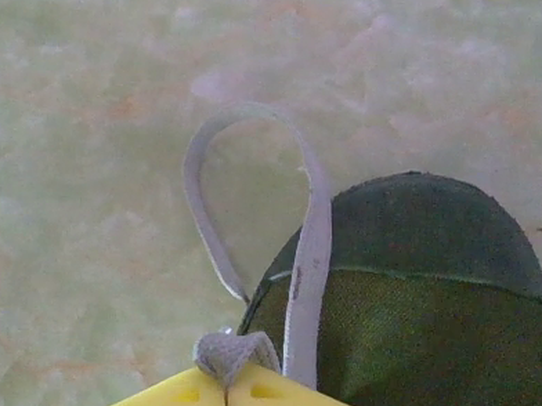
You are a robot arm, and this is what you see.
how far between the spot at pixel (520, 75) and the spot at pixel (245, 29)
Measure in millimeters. 124 mm
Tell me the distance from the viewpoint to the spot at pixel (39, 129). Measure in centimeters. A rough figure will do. 26 cm
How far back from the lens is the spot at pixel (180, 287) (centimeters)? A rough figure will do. 22 cm
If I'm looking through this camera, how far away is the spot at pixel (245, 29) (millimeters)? 262 mm
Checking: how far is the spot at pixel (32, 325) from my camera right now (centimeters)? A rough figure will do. 22 cm
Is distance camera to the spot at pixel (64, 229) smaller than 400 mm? yes
